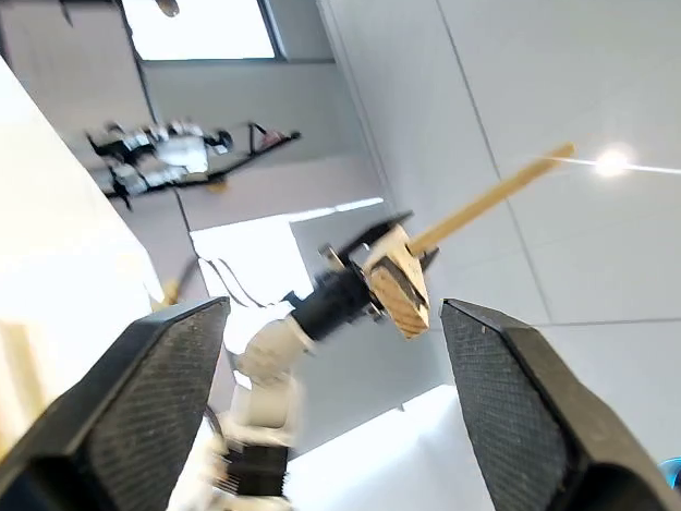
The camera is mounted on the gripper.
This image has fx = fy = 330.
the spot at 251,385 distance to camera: 12.4 inches
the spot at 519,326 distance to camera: 2.8 inches
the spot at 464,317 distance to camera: 3.4 inches
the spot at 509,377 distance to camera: 2.6 inches
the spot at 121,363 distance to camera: 2.4 inches
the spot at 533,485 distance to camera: 2.3 inches
